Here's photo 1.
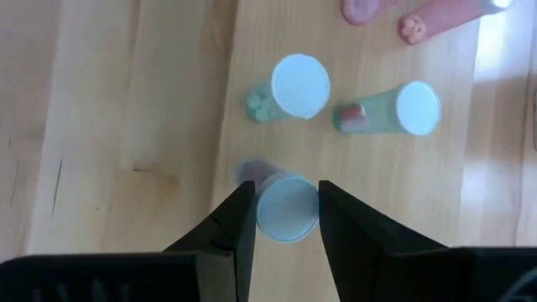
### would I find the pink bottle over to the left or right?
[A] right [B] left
A

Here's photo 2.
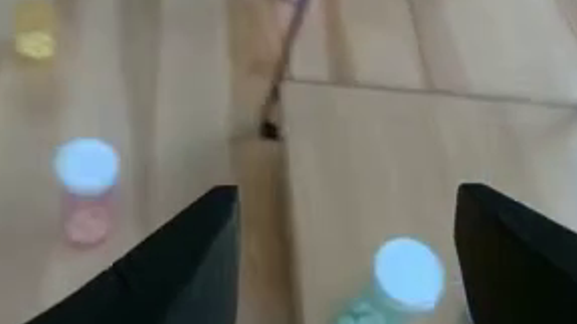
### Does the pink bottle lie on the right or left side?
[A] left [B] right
A

